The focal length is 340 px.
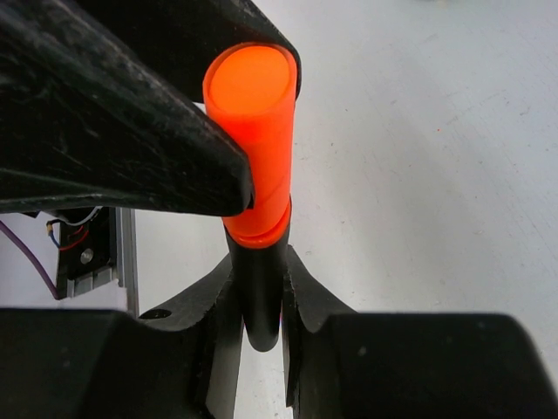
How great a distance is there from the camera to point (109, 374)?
3.2 centimetres

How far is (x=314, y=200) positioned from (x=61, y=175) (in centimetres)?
31.1

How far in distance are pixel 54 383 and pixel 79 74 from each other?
0.04m

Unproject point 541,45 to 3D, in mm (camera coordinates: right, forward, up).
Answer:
(263, 339, 169)

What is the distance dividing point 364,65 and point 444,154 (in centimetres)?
15.6

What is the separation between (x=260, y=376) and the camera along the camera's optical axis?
307mm

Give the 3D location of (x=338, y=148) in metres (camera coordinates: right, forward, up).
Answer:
(0.065, 0.376, 0.072)

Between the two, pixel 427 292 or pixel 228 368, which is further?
pixel 427 292

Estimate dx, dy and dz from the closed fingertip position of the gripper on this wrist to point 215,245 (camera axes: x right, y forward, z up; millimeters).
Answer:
(-64, 231, -18)

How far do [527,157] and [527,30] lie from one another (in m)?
0.15

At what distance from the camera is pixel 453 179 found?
317mm

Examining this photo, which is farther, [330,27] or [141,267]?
[330,27]

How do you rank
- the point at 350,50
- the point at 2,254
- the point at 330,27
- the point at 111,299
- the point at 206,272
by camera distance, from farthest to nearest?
1. the point at 2,254
2. the point at 330,27
3. the point at 350,50
4. the point at 111,299
5. the point at 206,272

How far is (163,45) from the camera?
7.4cm

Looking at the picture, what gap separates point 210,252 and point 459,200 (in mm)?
257

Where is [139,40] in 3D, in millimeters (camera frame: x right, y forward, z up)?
(-31, 75, 38)

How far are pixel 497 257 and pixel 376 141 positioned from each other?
0.524ft

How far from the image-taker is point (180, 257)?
39.1cm

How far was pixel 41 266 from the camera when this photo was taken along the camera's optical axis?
424 millimetres

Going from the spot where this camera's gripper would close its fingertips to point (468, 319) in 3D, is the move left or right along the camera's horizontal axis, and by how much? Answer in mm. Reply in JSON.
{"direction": "right", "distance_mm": 25}

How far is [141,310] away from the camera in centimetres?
38.1

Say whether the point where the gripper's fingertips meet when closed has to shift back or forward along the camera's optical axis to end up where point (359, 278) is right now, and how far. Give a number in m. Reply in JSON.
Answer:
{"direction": "forward", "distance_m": 0.162}

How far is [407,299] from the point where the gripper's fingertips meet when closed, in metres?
0.19

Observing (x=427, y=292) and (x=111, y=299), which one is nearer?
(x=427, y=292)

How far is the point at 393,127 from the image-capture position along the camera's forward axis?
1.187ft

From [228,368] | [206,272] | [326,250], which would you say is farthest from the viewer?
[206,272]

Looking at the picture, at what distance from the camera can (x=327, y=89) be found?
0.41 m
